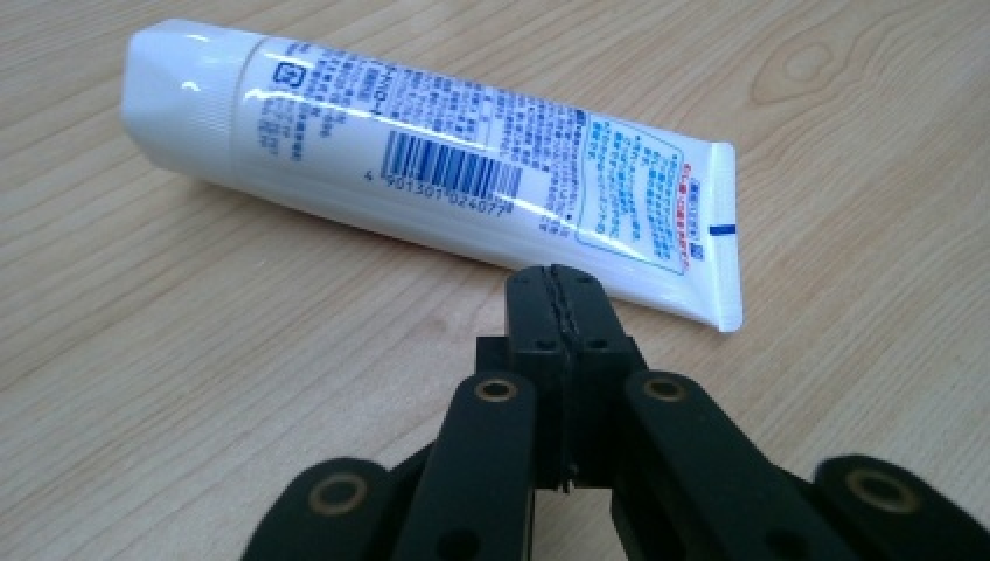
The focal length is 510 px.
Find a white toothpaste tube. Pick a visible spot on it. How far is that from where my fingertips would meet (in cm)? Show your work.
Where the fingertips would meet: at (538, 314), depth: about 11.4 cm
White toothpaste tube: at (463, 167), depth: about 12.0 cm
Forward = object depth - fingertip depth = 12.0 - 11.4 = 0.6 cm
Right of the fingertips: about -1.7 cm
Down from the fingertips: about -3.4 cm
Straight-line distance = sqrt(forward^2 + right^2 + down^2) = sqrt(0.6^2 + (-1.7)^2 + (-3.4)^2) = 3.8 cm
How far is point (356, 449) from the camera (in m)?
0.118
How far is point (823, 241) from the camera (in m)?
0.152
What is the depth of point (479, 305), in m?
0.135
